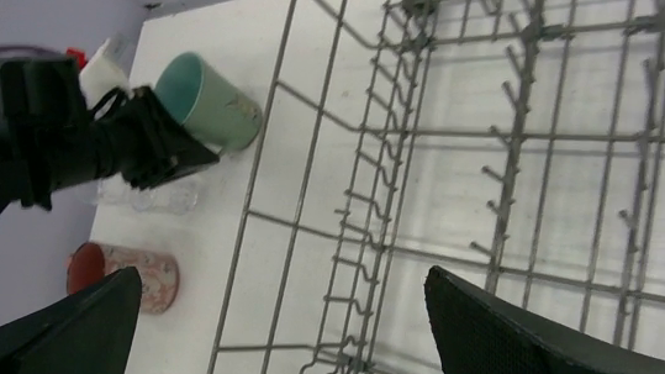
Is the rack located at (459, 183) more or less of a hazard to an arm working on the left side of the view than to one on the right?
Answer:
Less
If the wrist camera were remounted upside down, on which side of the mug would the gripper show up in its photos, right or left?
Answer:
Left
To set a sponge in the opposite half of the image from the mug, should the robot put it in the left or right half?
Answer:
Right
